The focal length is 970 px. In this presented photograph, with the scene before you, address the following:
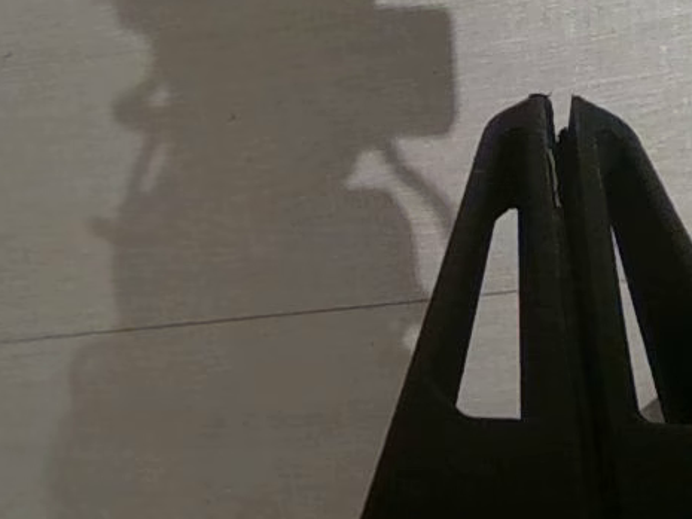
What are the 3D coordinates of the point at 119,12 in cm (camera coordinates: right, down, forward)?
(-10.1, -11.2, 44.4)

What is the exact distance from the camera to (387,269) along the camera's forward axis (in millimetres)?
488

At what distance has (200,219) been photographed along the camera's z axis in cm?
49.0

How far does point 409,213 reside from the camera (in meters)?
0.473

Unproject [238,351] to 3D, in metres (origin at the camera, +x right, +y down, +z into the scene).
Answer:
(-0.054, 0.047, 0.525)

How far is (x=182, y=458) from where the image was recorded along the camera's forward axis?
566mm

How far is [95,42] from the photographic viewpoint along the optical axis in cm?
45.3

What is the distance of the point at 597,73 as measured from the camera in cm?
42.8

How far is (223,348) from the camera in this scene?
0.525 metres

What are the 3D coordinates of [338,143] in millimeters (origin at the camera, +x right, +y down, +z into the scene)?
(-2, -56, 460)

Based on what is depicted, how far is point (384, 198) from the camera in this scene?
471mm

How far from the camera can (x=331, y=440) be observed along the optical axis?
1.794ft

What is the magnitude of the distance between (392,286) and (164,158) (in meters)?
0.127

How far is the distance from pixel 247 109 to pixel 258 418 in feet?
0.588

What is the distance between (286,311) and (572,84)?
187mm
